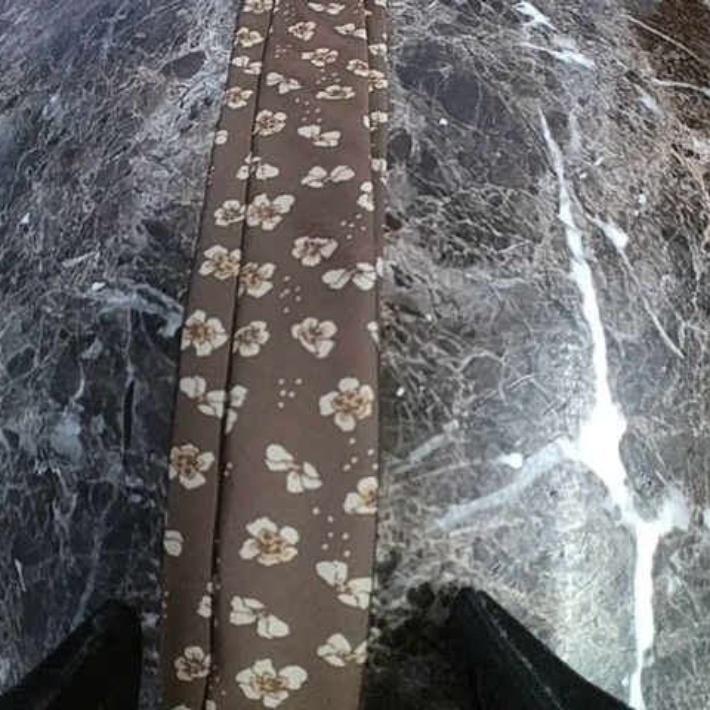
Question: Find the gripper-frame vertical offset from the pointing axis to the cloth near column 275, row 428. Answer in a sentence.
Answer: For the arm to point straight at the cloth near column 275, row 428, its up/down shift in the end effector's frame is 1.1 in up.

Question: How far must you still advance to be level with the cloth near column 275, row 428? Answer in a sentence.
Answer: Measured along the approach axis, the fingertips are short of the cloth near column 275, row 428 by 1.2 in.

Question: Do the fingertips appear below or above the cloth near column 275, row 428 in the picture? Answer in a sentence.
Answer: In the picture, the fingertips are below the cloth near column 275, row 428.

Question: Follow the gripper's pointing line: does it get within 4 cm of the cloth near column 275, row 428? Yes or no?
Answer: Yes

